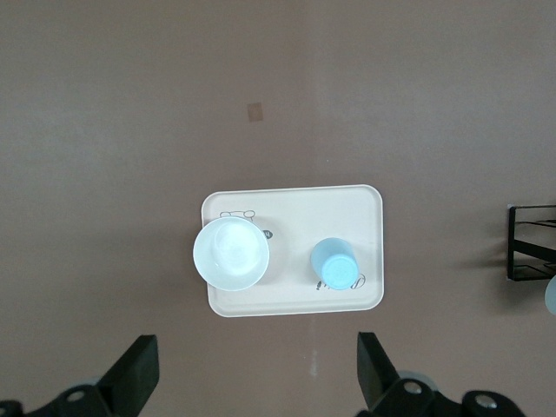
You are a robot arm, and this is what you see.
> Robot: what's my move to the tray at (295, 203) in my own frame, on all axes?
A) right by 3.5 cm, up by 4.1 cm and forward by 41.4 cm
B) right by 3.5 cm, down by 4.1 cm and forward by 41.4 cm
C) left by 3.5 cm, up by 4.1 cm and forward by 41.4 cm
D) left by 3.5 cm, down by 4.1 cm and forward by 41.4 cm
A) right by 3.5 cm, up by 4.1 cm and forward by 41.4 cm
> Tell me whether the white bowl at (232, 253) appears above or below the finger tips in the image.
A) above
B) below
A) above
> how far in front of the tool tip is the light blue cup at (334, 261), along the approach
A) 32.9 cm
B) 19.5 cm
A) 32.9 cm
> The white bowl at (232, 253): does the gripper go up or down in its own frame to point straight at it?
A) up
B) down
B) down
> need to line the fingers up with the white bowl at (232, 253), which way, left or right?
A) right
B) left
B) left
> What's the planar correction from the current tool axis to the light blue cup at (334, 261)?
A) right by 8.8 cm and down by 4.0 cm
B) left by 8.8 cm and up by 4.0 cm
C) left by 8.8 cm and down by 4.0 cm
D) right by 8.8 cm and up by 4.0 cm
A) right by 8.8 cm and down by 4.0 cm
